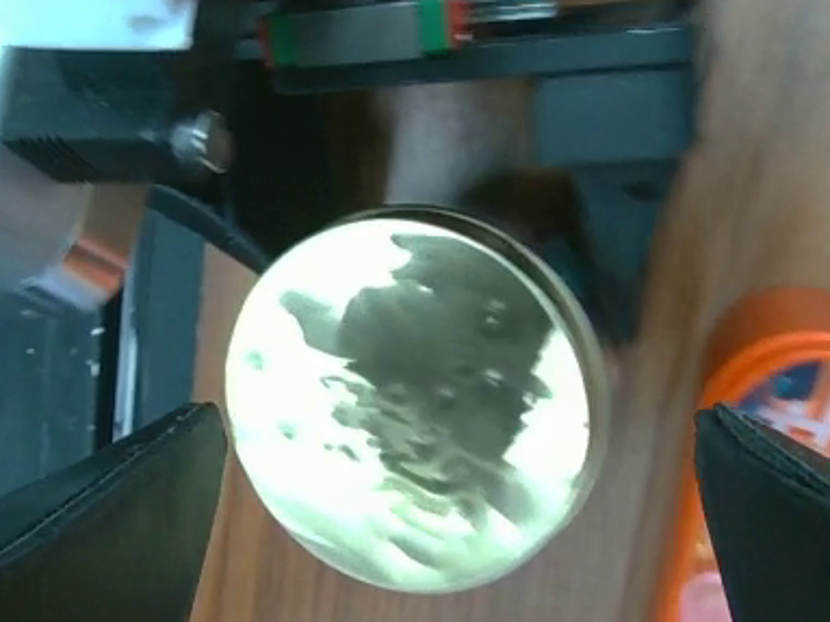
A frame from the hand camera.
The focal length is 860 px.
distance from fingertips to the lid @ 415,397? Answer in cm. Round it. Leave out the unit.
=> 3
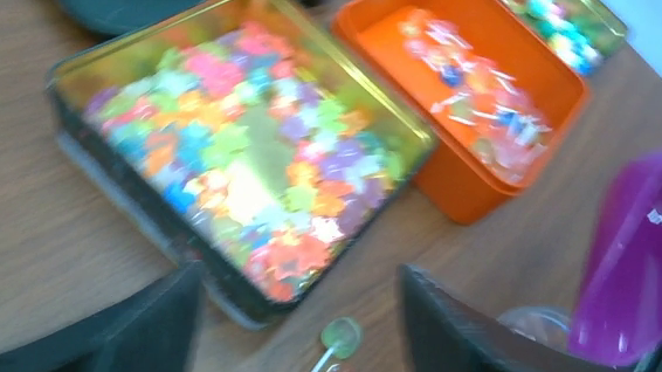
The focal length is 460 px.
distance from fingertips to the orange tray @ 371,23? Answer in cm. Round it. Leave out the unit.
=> 33
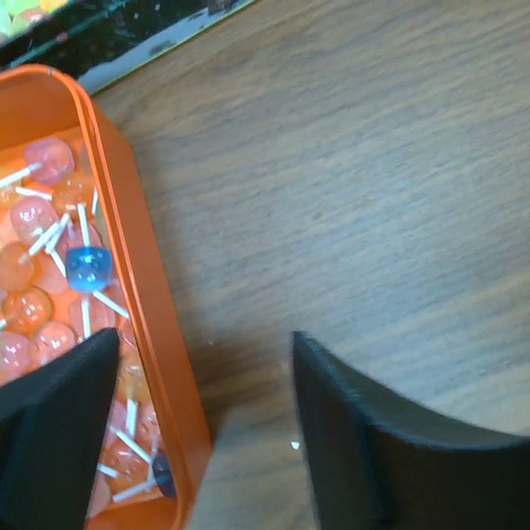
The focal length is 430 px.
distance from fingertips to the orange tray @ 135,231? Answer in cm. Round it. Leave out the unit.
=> 6
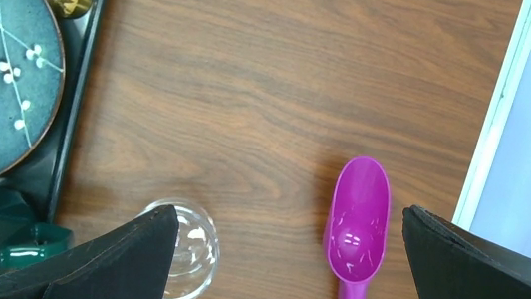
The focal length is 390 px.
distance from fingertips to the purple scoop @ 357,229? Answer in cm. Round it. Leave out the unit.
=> 26
